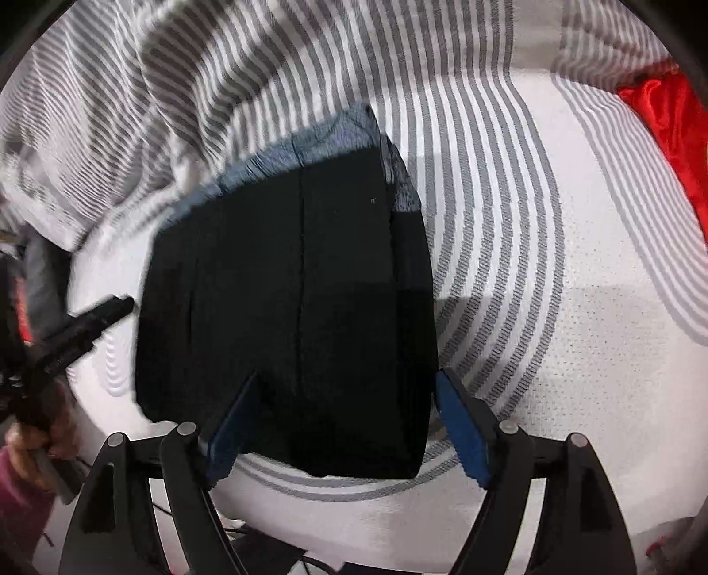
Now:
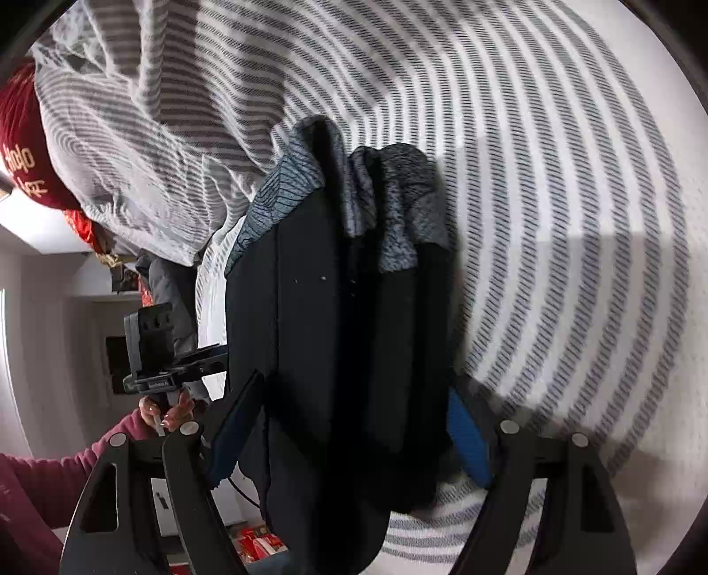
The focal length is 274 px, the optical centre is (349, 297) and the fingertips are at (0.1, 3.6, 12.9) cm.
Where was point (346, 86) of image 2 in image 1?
[332, 91]
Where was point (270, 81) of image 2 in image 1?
[268, 62]
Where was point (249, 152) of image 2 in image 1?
[204, 121]
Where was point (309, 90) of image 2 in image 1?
[296, 83]
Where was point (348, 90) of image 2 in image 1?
[333, 95]
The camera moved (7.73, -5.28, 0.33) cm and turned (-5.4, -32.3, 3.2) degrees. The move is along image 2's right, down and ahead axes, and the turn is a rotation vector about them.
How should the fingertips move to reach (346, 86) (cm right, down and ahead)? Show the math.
In image 1: (332, 91)
Lens distortion: large, but it has little effect on this depth
Without the rotation = (332, 91) rotated by (5.4, 32.3, -3.2) degrees = (489, 12)
Parallax in x = 489 − 346 = 143 px
Pixels from centre = 489 − 349 = 140 px
Depth = (focal length × move right − pixels from centre × move ahead) ÷ parallax = (274 × 7.73 − 140 × 0.33) ÷ 143 = (2118.02 − 46.2) ÷ 143 = 2071.82 ÷ 143 = 14.5 cm
Right of the camera ≈ -0.3 cm
Down from the camera ≈ -14.3 cm
From the fingertips = (right, down, depth) − fingertips = (-0.3, -14.3, 14.5) − (0.1, 3.6, 12.9) = (-0.4, -17.9, 1.6) cm
Between the fingers? no
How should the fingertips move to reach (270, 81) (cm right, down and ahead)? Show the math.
In image 1: (268, 62)
Lens distortion: too large to triangulate
Estimated depth ≈ 16.5 cm
Right of the camera ≈ -6.6 cm
Down from the camera ≈ -17.7 cm
From the fingertips = (right, down, depth) − fingertips = (-6.6, -17.7, 16.5) − (0.1, 3.6, 12.9) = (-6.7, -21.3, 3.6) cm
Between the fingers? no
